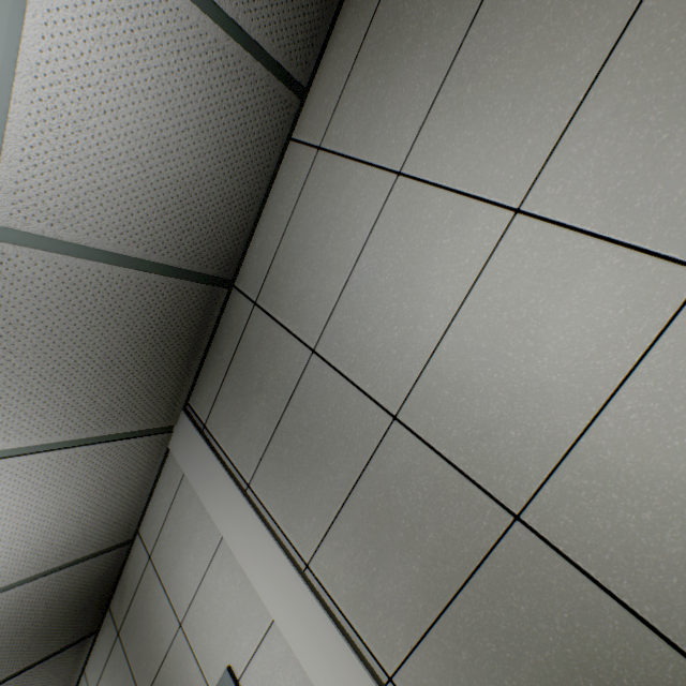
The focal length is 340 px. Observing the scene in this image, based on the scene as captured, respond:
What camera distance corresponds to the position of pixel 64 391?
5.19 feet

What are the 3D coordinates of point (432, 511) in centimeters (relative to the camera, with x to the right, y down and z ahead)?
(31, 59, 120)

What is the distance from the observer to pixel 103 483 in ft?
6.57

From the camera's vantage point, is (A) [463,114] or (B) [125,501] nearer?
(A) [463,114]

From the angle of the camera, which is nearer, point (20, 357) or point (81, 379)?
point (20, 357)

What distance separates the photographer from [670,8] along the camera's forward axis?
2.93 feet

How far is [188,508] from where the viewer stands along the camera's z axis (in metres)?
2.09

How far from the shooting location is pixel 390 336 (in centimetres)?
133

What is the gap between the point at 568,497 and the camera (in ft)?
3.17

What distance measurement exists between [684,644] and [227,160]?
2.17m

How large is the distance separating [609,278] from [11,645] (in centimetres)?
371

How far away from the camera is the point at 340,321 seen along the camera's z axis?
4.85 feet

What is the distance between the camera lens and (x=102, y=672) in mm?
2674

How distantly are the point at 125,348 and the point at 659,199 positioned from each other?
6.82 ft

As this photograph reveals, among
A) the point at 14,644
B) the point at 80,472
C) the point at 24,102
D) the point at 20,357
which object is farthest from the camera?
the point at 14,644

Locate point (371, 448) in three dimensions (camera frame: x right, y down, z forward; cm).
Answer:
(11, 42, 135)

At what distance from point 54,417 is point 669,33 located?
259 cm

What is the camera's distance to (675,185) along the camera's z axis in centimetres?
87

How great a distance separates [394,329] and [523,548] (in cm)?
80

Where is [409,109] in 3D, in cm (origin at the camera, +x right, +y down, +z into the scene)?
(26, -90, 133)

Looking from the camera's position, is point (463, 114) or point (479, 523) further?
point (463, 114)

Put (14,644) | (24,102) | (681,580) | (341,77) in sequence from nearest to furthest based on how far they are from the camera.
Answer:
1. (681,580)
2. (24,102)
3. (341,77)
4. (14,644)

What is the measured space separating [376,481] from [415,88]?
153 centimetres
